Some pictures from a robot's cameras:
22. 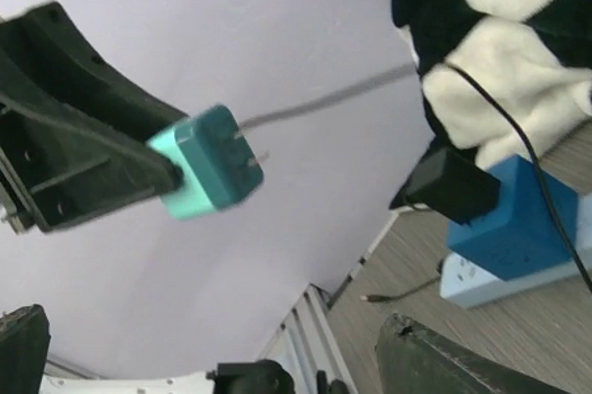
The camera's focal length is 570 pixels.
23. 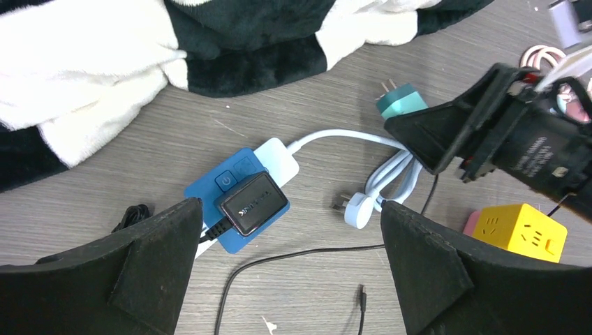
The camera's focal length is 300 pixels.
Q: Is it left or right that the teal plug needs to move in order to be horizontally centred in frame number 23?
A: Left.
